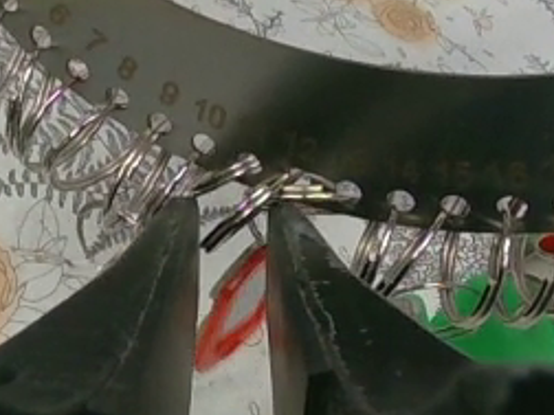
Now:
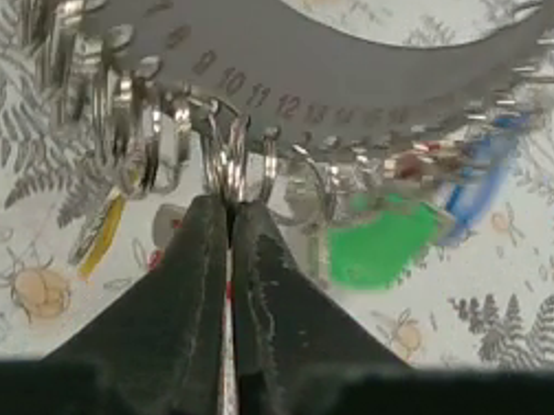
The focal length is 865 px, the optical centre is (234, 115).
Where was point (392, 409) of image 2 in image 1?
on the gripper
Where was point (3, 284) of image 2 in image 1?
hidden
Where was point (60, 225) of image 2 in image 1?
hidden
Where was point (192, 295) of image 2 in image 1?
on the gripper
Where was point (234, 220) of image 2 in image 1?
on the gripper
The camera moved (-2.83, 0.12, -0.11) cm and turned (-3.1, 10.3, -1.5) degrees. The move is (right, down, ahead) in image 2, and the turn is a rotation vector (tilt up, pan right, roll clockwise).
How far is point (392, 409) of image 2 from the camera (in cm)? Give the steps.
In image 1: it moves with the camera, so can't triangulate
Estimated depth ≈ 3.3 cm
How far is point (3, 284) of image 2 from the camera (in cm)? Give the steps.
In image 1: hidden, so can't triangulate
Estimated depth ≈ 27.6 cm
